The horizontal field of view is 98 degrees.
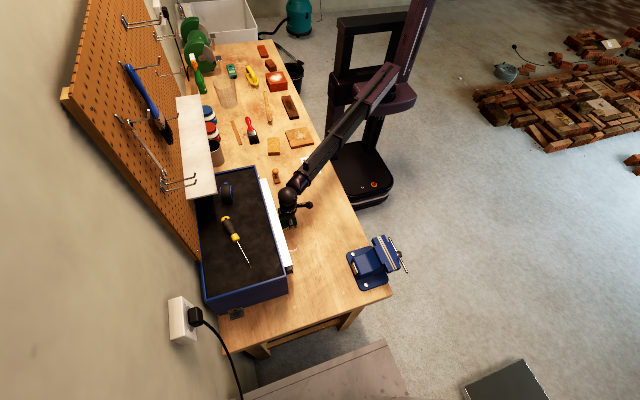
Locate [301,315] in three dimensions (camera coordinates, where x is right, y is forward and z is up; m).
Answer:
(-0.068, 1.035, -0.427)

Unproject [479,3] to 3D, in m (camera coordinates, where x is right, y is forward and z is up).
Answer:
(2.805, 4.917, 3.455)

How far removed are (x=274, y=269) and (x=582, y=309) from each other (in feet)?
7.75

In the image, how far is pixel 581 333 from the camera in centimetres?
190.9

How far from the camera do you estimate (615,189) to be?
2.67 meters

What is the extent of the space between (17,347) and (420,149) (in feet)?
9.61

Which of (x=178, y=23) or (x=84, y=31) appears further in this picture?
(x=178, y=23)

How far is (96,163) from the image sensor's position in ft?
1.49

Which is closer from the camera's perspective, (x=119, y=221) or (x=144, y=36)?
(x=119, y=221)

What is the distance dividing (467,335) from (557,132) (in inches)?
95.52

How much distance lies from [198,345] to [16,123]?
63.2 cm

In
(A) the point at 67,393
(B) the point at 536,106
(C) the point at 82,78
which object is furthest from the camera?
(B) the point at 536,106

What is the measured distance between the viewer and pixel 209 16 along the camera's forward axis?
8.296ft

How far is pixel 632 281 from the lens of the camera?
2.15m

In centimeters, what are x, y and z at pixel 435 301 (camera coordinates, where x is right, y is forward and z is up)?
(81.3, 196.9, -71.5)

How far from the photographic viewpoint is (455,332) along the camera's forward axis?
73.35 inches

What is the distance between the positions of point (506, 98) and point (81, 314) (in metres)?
4.00

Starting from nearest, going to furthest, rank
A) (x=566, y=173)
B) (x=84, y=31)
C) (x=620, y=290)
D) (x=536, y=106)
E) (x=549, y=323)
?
(x=84, y=31), (x=549, y=323), (x=620, y=290), (x=566, y=173), (x=536, y=106)

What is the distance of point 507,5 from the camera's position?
494.4 cm

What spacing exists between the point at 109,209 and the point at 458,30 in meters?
5.26

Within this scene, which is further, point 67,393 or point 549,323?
point 549,323

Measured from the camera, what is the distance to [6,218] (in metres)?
0.26

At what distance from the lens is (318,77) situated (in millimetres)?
3382
